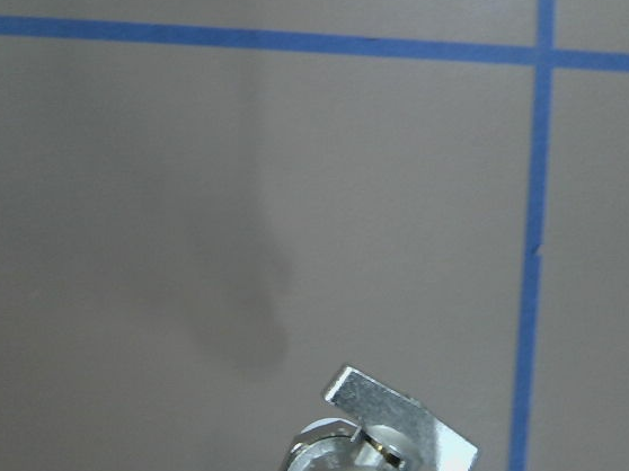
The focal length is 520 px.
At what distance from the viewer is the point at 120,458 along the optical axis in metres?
0.270

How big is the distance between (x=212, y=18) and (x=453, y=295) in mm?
194

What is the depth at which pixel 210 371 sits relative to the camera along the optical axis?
27.3 centimetres

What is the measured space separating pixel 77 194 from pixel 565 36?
0.273m

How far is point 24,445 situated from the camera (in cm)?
26.8

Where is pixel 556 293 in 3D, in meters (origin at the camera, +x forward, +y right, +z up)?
(0.284, 0.131, -0.031)

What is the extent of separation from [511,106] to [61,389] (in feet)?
0.921

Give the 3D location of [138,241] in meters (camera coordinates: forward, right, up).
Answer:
(0.272, -0.092, -0.003)

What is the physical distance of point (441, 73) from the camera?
0.282m

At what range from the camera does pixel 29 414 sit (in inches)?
10.54

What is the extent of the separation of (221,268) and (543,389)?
185 mm

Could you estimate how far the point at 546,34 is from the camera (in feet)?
0.937

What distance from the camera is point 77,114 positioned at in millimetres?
271

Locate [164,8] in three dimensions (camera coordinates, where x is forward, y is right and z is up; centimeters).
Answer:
(27.5, -7.9, 11.9)

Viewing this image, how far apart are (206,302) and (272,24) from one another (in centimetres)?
15.1

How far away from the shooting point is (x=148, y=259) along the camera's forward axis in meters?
0.272

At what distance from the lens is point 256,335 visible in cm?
27.4

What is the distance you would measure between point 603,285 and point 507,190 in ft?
0.243
